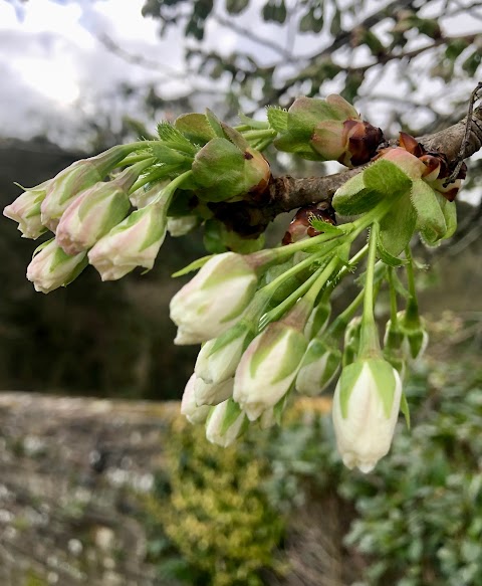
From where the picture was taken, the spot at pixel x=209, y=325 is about five inches away.
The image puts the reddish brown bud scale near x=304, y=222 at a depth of six inches.
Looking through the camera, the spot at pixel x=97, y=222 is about six inches away.
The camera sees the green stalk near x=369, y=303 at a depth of six inches.
